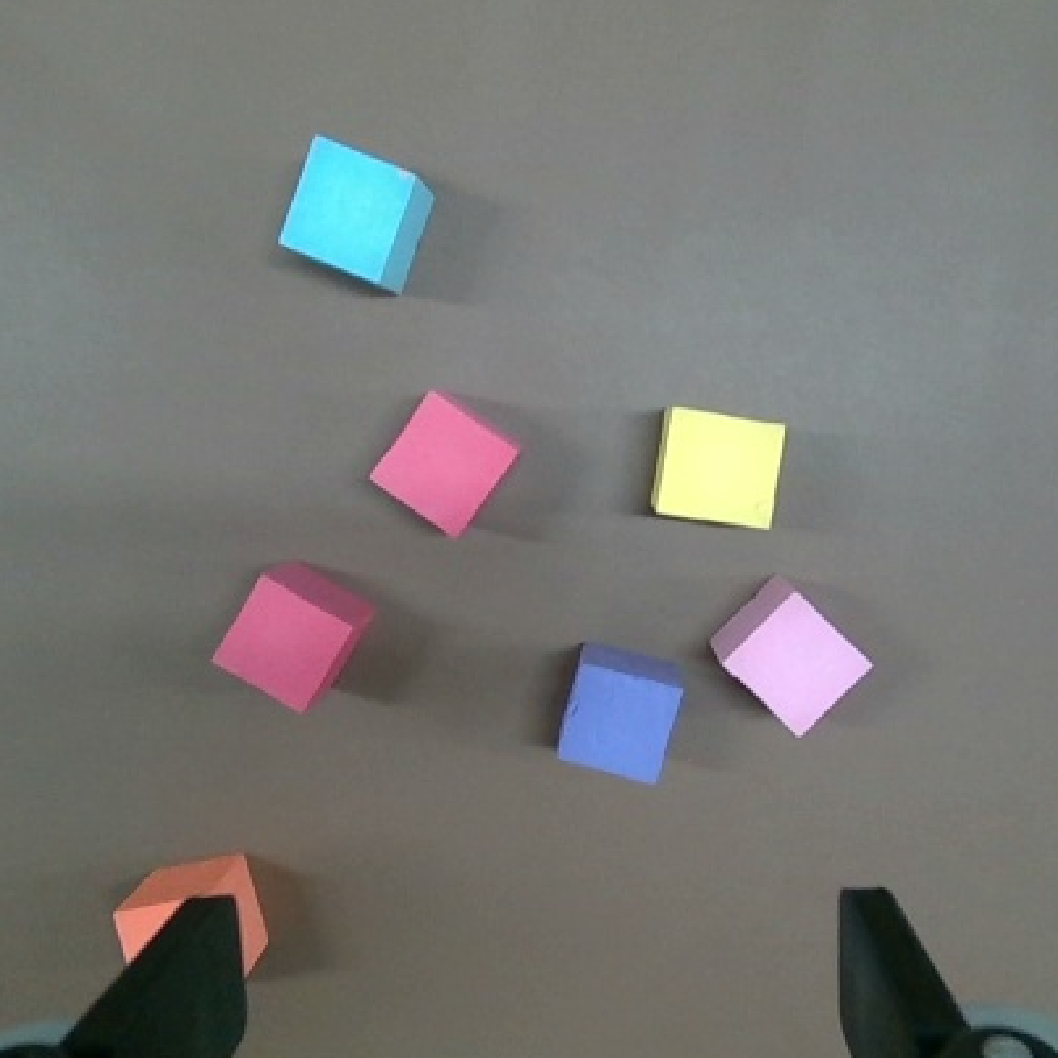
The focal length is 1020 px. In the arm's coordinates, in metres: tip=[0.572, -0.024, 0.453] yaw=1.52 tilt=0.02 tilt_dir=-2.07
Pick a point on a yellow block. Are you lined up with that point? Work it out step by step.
Yellow block: pixel (718, 465)
Spot straight below the gripper: (599, 552)
Error right in the image ≈ 0.066 m
Error up in the image ≈ 0.054 m
Image right, in the arm's axes = (cos(yaw), sin(yaw)) = (cos(1.52), sin(1.52)) = (0.051, 0.999)
Image up, in the arm's axes = (-sin(yaw), cos(yaw)) = (-0.999, 0.051)
Move = error right × image right + error up × image up = 0.066 × (0.051, 0.999) + 0.054 × (-0.999, 0.051) = (-0.051, 0.069) m
New position = tip + move = (0.572, -0.024) + (-0.051, 0.069) = (0.521, 0.045) m
Length of the move = √((-0.051)² + 0.069²) = 0.086 m
Lined up (within 0.02 m)? 0.086 ≥ 0.02, so no
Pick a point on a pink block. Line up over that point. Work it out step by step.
Pink block: pixel (450, 458)
Spot straight below the gripper: (599, 552)
Error right in the image ≈ -0.079 m
Error up in the image ≈ 0.060 m
Image right, in the arm's axes = (cos(yaw), sin(yaw)) = (cos(1.52), sin(1.52)) = (0.051, 0.999)
Image up, in the arm's axes = (-sin(yaw), cos(yaw)) = (-0.999, 0.051)
Move = error right × image right + error up × image up = -0.079 × (0.051, 0.999) + 0.060 × (-0.999, 0.051) = (-0.064, -0.076) m
New position = tip + move = (0.572, -0.024) + (-0.064, -0.076) = (0.508, -0.100) m
Length of the move = √((-0.064)² + (-0.076)²) = 0.099 m
Already lined up (within 0.02 m)? 0.099 ≥ 0.02, so no
